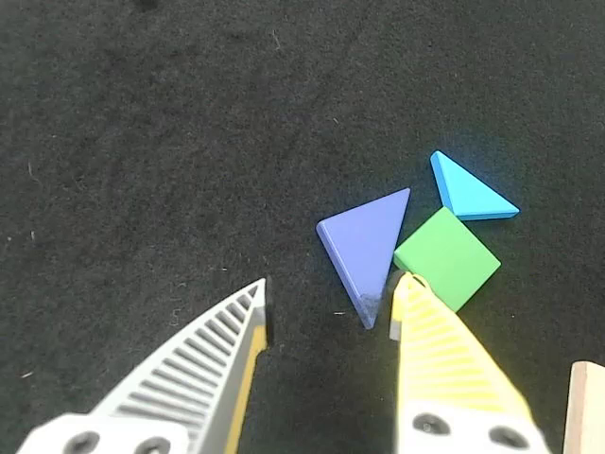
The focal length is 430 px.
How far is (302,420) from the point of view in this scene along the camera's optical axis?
0.525 feet

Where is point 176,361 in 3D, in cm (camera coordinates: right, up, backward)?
(-2.5, -3.0, -9.4)

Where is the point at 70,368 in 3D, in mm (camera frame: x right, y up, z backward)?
(-79, -52, -154)

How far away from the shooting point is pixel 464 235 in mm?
188

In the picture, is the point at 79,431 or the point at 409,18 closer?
the point at 79,431

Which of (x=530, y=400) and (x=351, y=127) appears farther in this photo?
(x=351, y=127)

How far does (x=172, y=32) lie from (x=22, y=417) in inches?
6.95

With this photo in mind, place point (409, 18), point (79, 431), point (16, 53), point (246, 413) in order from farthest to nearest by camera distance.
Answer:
point (409, 18) > point (16, 53) > point (246, 413) > point (79, 431)

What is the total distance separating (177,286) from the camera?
0.558ft

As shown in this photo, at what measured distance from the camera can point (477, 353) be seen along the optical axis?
0.10 m

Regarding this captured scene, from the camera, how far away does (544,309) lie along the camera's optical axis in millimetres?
191

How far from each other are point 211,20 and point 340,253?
138 millimetres

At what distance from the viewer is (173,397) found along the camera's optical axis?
0.09m

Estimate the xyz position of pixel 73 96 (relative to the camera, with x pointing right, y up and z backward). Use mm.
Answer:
(-98, 56, -192)

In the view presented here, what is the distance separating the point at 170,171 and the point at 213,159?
0.02m

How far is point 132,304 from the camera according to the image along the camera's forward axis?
0.541 ft

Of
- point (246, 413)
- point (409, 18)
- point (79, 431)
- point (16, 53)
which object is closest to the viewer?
point (79, 431)

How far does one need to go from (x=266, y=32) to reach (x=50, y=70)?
10.4cm

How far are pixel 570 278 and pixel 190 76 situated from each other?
0.20 m

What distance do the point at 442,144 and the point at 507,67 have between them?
70mm

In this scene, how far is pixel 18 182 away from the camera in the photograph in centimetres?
17.4

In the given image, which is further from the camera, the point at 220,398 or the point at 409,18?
the point at 409,18

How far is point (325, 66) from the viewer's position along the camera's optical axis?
8.72 inches
